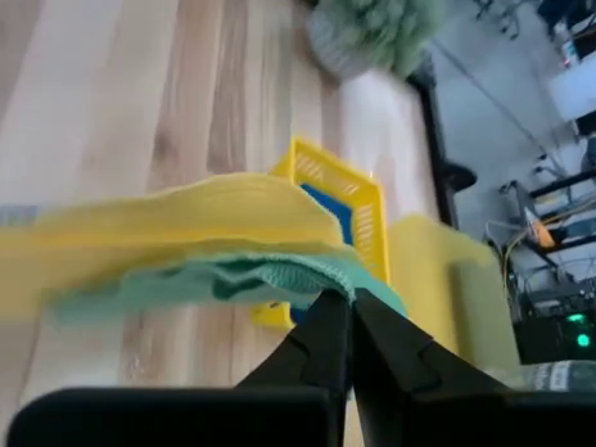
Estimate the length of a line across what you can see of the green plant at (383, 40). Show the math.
True size ≈ 13.1 cm
Edge pixels: (310, 40), (430, 40)
Apparent size = 430 - 310 = 120 px
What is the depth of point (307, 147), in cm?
33.5
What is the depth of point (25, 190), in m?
0.24
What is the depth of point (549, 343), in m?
2.56
